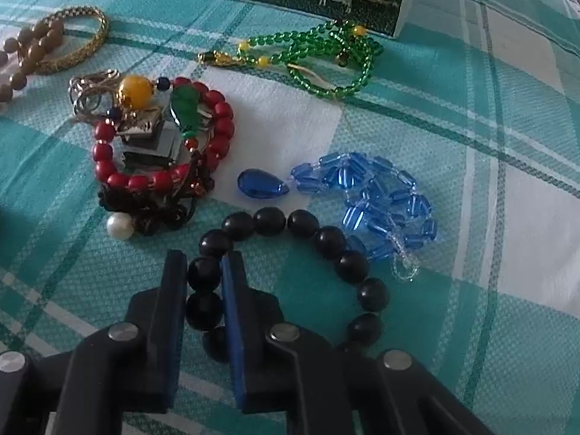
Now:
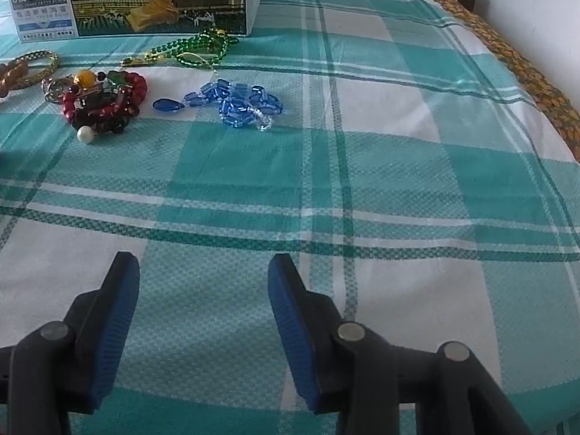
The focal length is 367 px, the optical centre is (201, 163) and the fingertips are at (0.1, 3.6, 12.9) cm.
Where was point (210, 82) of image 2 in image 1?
[336, 146]
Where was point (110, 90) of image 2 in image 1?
[172, 133]
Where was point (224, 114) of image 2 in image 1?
[350, 233]
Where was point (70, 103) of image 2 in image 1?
[105, 144]
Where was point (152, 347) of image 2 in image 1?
out of view
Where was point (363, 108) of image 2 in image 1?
[528, 241]
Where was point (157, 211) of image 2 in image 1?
[209, 411]
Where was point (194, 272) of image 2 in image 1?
out of view
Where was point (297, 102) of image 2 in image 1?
[453, 216]
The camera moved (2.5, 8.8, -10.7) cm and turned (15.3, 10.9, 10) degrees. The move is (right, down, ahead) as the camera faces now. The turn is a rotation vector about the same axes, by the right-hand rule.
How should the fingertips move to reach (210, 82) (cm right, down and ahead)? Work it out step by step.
Match in image 1: (336, 146)
Lens distortion: small
With the camera's turn undone = (336, 146) rotated by (-15.3, -10.9, -10) degrees = (266, 227)
Shift in y = 227 - 82 = 145 px
Pixels from centre = 227 - 163 = 64 px
Depth = (focal length * move down - pixels from centre * move ahead) / shift = (367 * 8.8 - 64 * (-10.7)) / 145 = (3229.6 - (-684.8)) / 145 = 3914.4 / 145 = 27.0 cm
Right of the camera = (x - centre x) * depth / focal length = (210 - 201) * 27.0 / 367 = 0.7 cm
Down from the camera = (y - centre y) * depth / focal length = (82 - 163) * 27.0 / 367 = -6.0 cm
From the fingertips = (right, down, depth) - fingertips = (0.7, -6.0, 27.0) - (0.1, 3.6, 12.9) = (0.6, -9.6, 14.1) cm
Between the fingers? no
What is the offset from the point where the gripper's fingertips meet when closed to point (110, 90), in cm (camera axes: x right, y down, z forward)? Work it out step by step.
Match in image 1: (172, 133)
Lens distortion: small
With the camera's turn undone = (172, 133) rotated by (-15.3, -10.9, -10) degrees = (102, 245)
Shift in y = 245 - 90 = 155 px
Pixels from centre = 245 - 163 = 82 px
Depth = (focal length * move down - pixels from centre * move ahead) / shift = (367 * 8.8 - 82 * (-10.7)) / 155 = (3229.6 - (-877.4)) / 155 = 4107 / 155 = 26.5 cm
Right of the camera ~ -6.8 cm
Down from the camera ~ -5.5 cm
From the fingertips = (right, down, depth) - fingertips = (-6.8, -5.5, 26.5) - (0.1, 3.6, 12.9) = (-6.9, -9.1, 13.6) cm
Between the fingers? no
